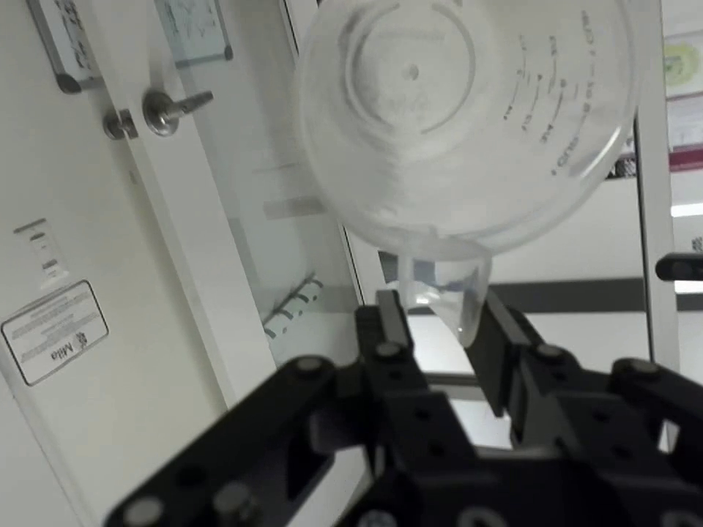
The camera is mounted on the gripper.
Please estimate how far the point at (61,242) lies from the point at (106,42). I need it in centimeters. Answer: I'd say 59.8 cm.
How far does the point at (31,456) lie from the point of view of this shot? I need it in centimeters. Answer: It's 145.1 cm away.
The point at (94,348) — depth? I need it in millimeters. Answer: It's roughly 1640 mm from the lens.
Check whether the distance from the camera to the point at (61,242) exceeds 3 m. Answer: No
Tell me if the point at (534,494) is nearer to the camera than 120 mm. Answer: Yes
